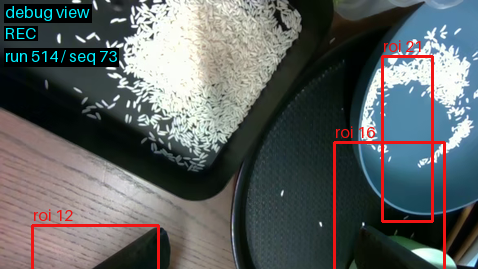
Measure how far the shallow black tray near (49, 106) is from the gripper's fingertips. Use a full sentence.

The Euclidean distance from the gripper fingertips to the shallow black tray near (49, 106) is 0.195m.

